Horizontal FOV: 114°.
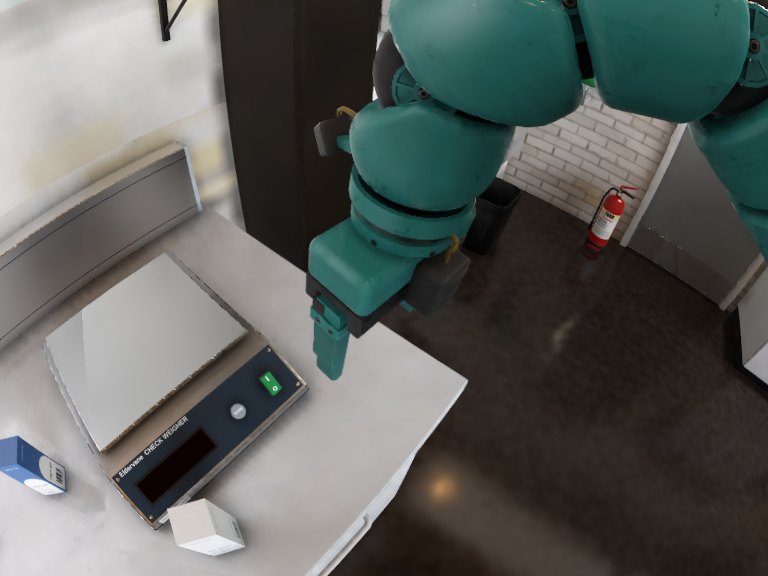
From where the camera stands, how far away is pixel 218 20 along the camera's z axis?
22.92 inches

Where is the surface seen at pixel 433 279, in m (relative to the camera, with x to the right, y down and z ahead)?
(0.028, -0.005, 0.213)

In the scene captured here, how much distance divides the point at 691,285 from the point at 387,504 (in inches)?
100.64

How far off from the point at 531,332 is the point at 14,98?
6.607ft

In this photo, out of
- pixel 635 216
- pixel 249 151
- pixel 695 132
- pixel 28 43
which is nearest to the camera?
pixel 695 132

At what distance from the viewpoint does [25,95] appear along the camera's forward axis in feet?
1.191

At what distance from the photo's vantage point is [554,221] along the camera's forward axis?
98.12 inches

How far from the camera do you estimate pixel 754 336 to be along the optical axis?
5.143 feet

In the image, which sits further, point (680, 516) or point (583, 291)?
point (583, 291)

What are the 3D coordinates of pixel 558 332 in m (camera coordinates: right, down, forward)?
(0.884, 0.225, 1.804)

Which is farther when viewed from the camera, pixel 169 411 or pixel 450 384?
pixel 450 384

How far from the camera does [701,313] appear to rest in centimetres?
199.4

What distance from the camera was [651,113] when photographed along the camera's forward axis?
0.356 feet

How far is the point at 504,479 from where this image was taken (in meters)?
1.284

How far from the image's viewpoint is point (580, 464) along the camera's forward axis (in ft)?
4.341

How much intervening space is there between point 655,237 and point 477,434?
194.7 centimetres

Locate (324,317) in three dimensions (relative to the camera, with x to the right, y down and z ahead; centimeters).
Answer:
(-3.6, 1.8, 23.1)

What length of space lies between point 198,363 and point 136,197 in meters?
0.397

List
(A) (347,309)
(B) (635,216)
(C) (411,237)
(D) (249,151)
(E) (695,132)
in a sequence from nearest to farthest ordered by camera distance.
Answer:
(E) (695,132) < (C) (411,237) < (A) (347,309) < (D) (249,151) < (B) (635,216)

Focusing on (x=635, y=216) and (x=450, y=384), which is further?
(x=635, y=216)

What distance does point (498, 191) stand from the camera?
211.1cm

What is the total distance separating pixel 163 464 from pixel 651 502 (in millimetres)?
1767

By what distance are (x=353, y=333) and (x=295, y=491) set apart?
0.977ft
